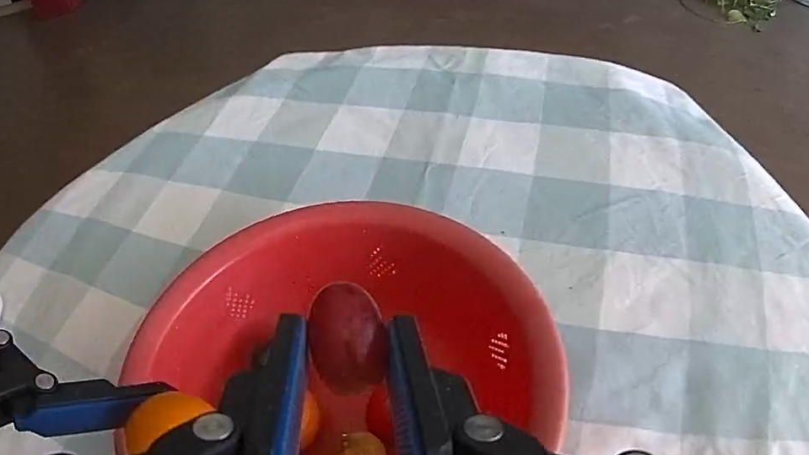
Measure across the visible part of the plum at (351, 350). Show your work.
Physical span ≈ 2.7 cm
Opposite edges: (328, 285), (365, 390)
Span in pixels = sqrt((365 - 328)^2 + (390 - 285)^2) = 111 px
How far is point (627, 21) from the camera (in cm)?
126.6
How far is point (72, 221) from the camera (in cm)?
38.9
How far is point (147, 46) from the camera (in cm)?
178.4
